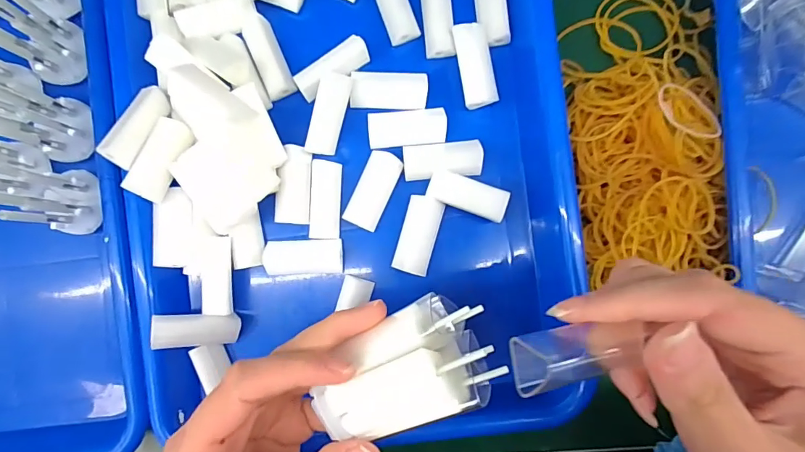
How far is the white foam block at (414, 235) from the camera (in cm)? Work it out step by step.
Edges: (430, 195), (408, 273)
Real size ≈ 4.8 cm
Apparent size = √((430 − 408)² + (273 − 195)²) = 81 px
Focal length ≈ 430 px
Depth = focal length × real size / apparent size = 430 × 4.8 / 81 = 25.5 cm
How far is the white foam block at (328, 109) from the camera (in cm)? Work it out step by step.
Edges: (339, 73), (318, 155)
Real size ≈ 4.8 cm
Apparent size = √((339 − 318)² + (155 − 73)²) = 85 px
Depth = focal length × real size / apparent size = 430 × 4.8 / 85 = 24.3 cm
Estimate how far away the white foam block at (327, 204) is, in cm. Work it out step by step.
Edges: (327, 160), (324, 238)
Real size ≈ 4.6 cm
Apparent size = √((327 − 324)² + (238 − 160)²) = 78 px
Depth = focal length × real size / apparent size = 430 × 4.6 / 78 = 25.4 cm
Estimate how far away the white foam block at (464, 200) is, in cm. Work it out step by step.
Edges: (429, 181), (506, 209)
Real size ≈ 4.7 cm
Apparent size = √((506 − 429)² + (209 − 181)²) = 82 px
Depth = focal length × real size / apparent size = 430 × 4.7 / 82 = 24.6 cm
